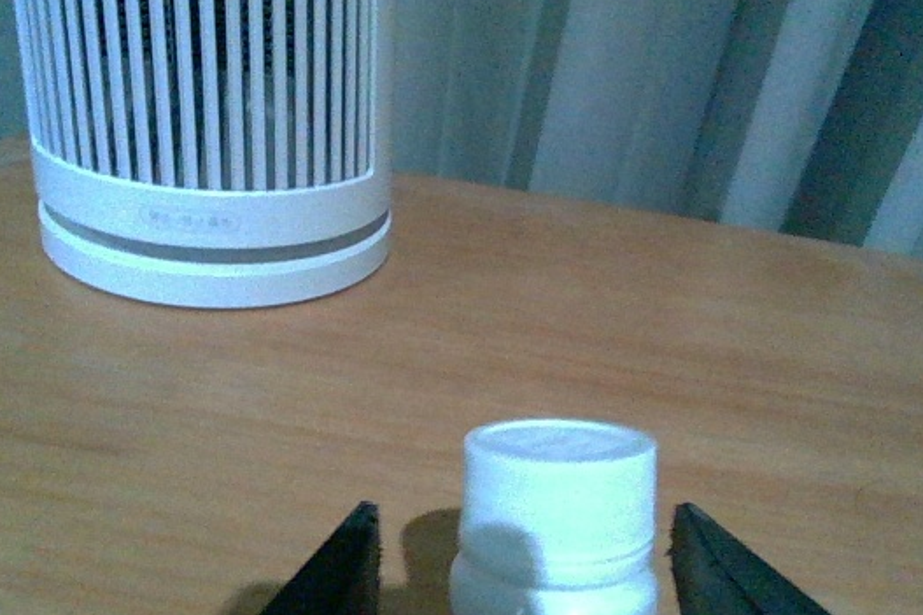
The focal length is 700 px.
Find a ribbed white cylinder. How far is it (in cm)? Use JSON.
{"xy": [198, 118], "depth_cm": 20.3}
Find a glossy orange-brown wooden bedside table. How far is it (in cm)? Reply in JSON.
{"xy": [778, 381], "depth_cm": 23.9}
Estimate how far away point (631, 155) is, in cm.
48.6
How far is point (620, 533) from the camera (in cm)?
8.2
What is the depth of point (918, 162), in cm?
41.1
